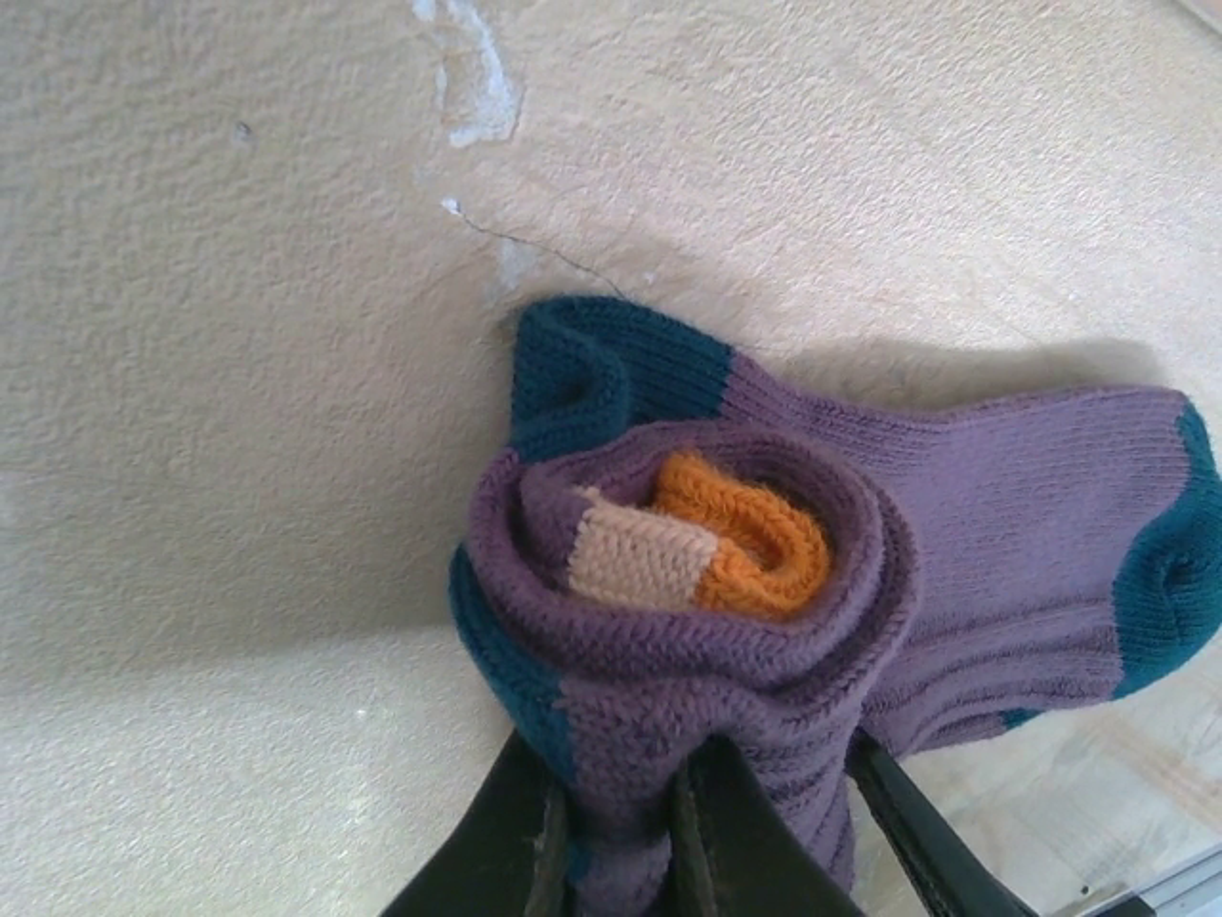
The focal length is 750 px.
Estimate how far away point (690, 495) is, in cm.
8.4
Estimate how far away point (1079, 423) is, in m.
0.137
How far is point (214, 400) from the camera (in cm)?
7.7
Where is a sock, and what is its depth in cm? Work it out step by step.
Location: (718, 543)
Endpoints: (581, 521), (828, 546)
Span in the image = sqrt((828 - 581)^2 + (546 - 521)^2) = 248 px
Actual span ≈ 2.7 cm
Distance = focal length * actual span / span in the image = 750 * 2.7 / 248 = 8.2 cm
